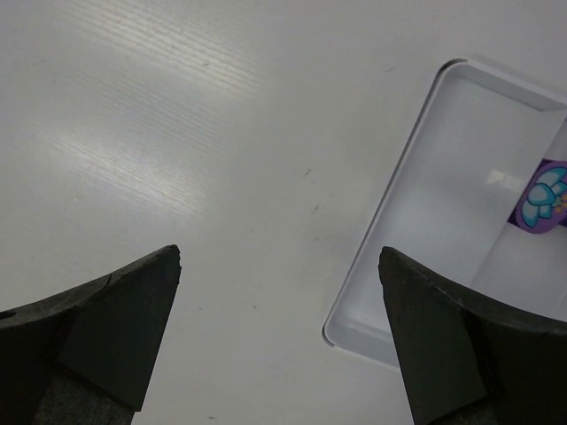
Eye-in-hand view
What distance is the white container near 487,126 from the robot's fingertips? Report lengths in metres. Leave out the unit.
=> 0.252
